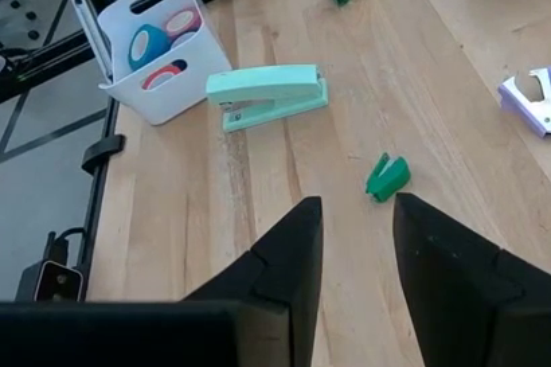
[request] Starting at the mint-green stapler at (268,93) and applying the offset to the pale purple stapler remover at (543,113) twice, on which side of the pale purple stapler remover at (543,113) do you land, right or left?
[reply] right
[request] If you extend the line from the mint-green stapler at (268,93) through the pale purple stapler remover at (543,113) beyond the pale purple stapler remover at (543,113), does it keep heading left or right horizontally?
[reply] right
